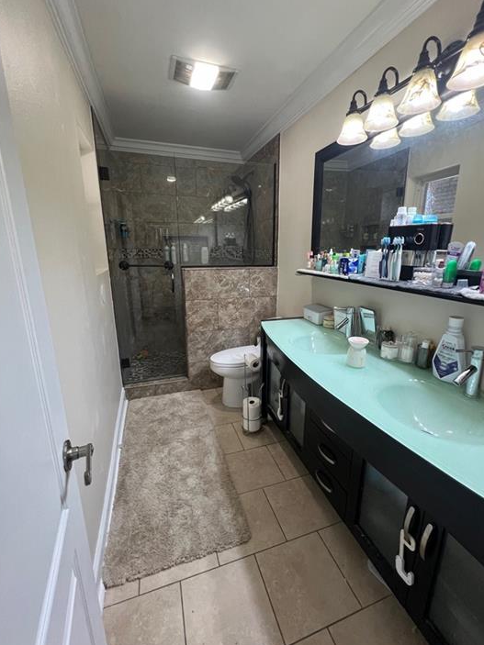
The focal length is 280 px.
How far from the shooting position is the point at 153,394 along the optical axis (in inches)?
104

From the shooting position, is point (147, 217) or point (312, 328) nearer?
point (312, 328)

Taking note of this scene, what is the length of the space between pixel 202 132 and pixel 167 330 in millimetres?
1942

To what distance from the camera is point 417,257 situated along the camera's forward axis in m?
1.24

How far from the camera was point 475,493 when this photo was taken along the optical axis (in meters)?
0.65

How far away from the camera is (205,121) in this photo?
7.69ft

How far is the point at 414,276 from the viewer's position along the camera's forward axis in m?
1.25

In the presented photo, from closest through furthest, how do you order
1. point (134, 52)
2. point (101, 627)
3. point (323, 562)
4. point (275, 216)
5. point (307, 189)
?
point (101, 627), point (323, 562), point (134, 52), point (307, 189), point (275, 216)

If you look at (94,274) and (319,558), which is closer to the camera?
(319,558)

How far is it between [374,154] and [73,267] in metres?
1.63

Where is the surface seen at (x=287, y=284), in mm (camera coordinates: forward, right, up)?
(2539, 416, 348)

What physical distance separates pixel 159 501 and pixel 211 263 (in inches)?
77.9

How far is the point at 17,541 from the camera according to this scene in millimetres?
398

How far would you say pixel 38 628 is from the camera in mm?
434

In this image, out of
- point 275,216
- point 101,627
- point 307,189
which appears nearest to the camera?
point 101,627

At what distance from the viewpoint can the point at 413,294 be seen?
131 cm

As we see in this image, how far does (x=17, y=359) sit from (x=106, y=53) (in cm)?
197

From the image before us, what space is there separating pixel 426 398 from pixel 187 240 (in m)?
2.59

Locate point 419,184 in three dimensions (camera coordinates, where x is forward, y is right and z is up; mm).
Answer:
(1252, 818, 636)

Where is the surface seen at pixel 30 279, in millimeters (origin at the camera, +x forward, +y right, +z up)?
(554, -409, 84)

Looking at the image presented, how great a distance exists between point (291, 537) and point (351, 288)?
1.40 m

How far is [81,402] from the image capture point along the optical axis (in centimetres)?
122

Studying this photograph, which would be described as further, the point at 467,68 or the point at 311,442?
the point at 311,442
